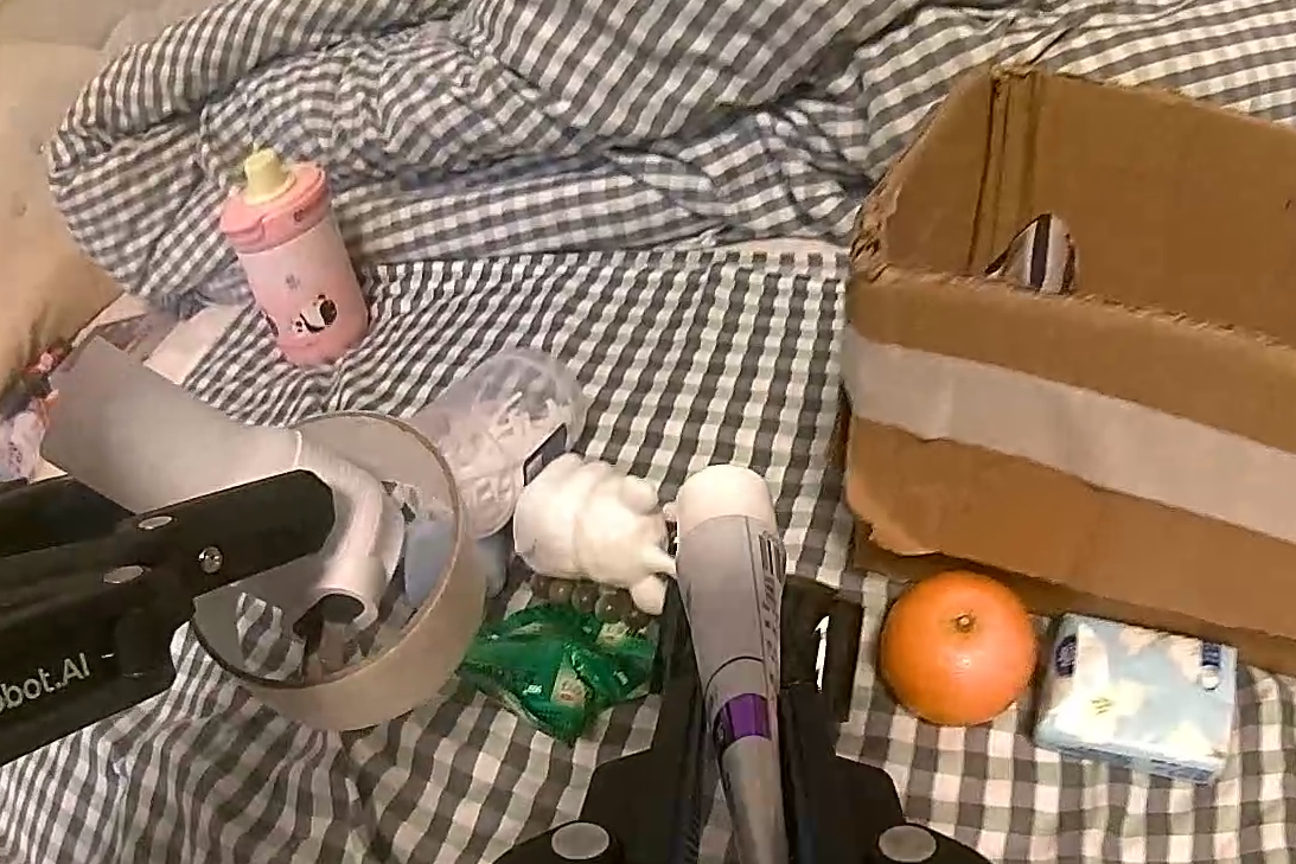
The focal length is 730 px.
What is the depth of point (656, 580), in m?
0.284
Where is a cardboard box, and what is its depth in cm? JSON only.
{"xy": [1146, 447], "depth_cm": 18.0}
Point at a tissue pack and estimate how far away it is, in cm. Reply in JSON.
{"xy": [1140, 698], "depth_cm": 22.8}
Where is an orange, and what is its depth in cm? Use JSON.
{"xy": [955, 639], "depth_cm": 23.4}
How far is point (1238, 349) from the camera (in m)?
0.149
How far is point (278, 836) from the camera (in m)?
0.225
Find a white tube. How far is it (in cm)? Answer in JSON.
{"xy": [731, 558], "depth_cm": 13.7}
